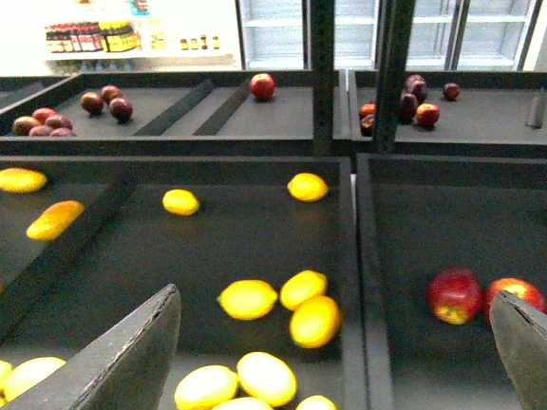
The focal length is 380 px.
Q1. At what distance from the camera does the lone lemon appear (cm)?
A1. Approx. 84.4 centimetres

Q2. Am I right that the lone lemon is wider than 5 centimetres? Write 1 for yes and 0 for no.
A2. 1

